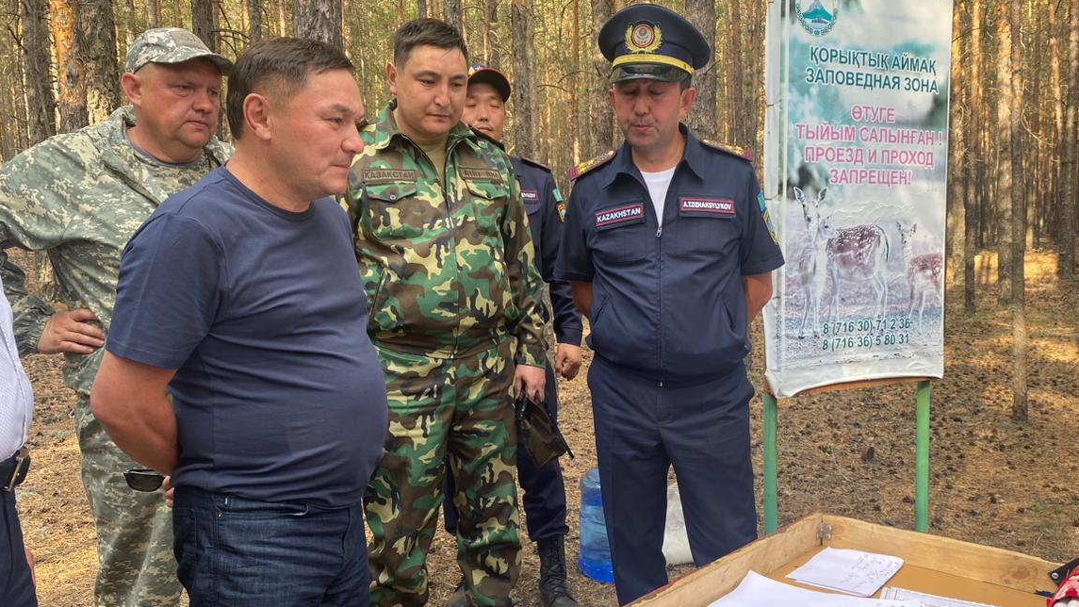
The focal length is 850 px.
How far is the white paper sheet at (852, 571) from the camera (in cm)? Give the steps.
Edge pixels: (786, 576), (903, 561)
Actual size ≈ 27.2 cm
Size in pixels = √((903 - 786)² + (576 - 561)²) = 118 px
Depth = focal length · actual size / size in pixels = 850 · 27.2 / 118 = 195.9 cm
